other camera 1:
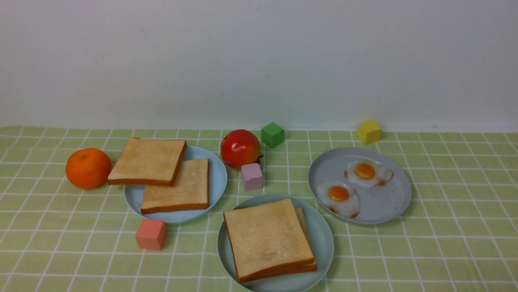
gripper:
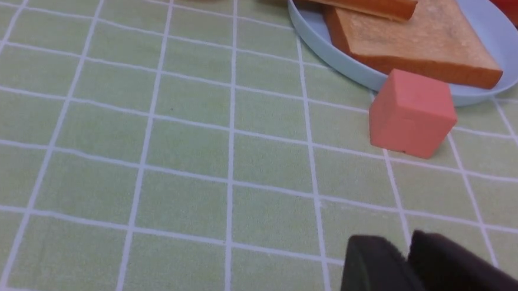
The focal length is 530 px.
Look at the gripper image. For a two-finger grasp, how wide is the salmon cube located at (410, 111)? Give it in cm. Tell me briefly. The physical width of the salmon cube located at (410, 111) comes out to 4.9 centimeters.
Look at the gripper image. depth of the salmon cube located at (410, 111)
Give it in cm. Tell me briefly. Along the camera's viewing axis, the salmon cube located at (410, 111) is 30.3 centimeters out.
